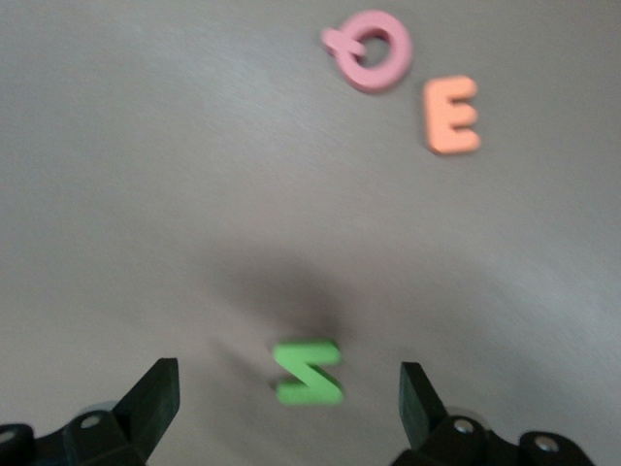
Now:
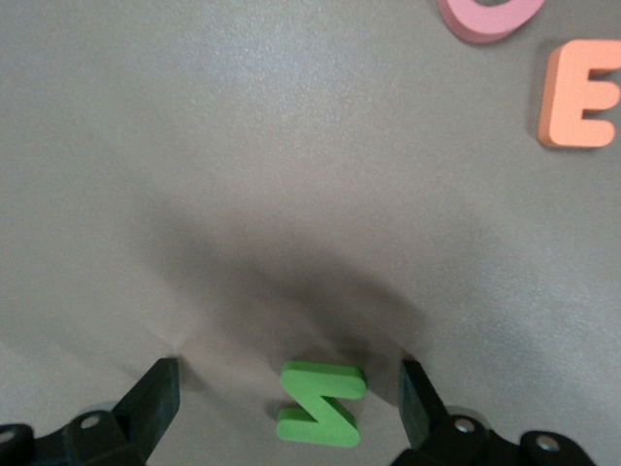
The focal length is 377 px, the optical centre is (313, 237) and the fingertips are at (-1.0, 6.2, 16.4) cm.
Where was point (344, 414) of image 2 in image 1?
[328, 377]
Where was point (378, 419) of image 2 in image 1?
[354, 378]
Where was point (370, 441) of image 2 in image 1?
[351, 397]
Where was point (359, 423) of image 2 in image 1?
[340, 384]
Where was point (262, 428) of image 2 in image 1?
[261, 393]
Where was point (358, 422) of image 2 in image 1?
[340, 383]
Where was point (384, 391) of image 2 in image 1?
[355, 356]
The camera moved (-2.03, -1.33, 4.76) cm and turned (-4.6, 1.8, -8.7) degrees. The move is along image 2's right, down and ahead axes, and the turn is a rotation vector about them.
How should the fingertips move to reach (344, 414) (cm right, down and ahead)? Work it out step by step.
Same point in image 1: (328, 377)
Lens distortion: small
Without the rotation = (328, 377) rotated by (4.6, -1.8, 8.7) degrees = (297, 343)
Disparity in y = 343 - 414 = -71 px
Pixels from centre = 343 - 237 = 106 px
Depth = (focal length · move down - pixels from centre · move ahead) / disparity = (377 · (-1.33) - 106 · 4.76) / (-71) = (-501.41 - 504.56) / (-71) = -1005.97 / (-71) = 14.2 cm
Right of the camera = (x - centre x) · depth / focal length = (344 - 313) · 14.2 / 377 = 1.2 cm
Down from the camera = (y - centre y) · depth / focal length = (414 - 237) · 14.2 / 377 = 6.7 cm
Offset = (right, down, depth) - fingertips = (1.2, 6.7, 14.2) - (-1.0, 6.2, 16.4) = (2.2, 0.5, -2.2) cm
If I closed now, would that point be between the fingertips? maybe
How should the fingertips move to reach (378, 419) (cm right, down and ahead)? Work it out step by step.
Same point in image 1: (354, 378)
Lens distortion: small
Without the rotation = (354, 378) rotated by (4.6, -1.8, 8.7) degrees = (322, 348)
Disparity in y = 348 - 419 = -71 px
Pixels from centre = 348 - 237 = 111 px
Depth = (focal length · move down - pixels from centre · move ahead) / disparity = (377 · (-1.33) - 111 · 4.76) / (-71) = (-501.41 - 528.36) / (-71) = -1029.77 / (-71) = 14.5 cm
Right of the camera = (x - centre x) · depth / focal length = (378 - 313) · 14.5 / 377 = 2.5 cm
Down from the camera = (y - centre y) · depth / focal length = (419 - 237) · 14.5 / 377 = 7.0 cm
Offset = (right, down, depth) - fingertips = (2.5, 7.0, 14.5) - (-1.0, 6.2, 16.4) = (3.5, 0.8, -1.9) cm
If I closed now, would that point be between the fingertips? maybe
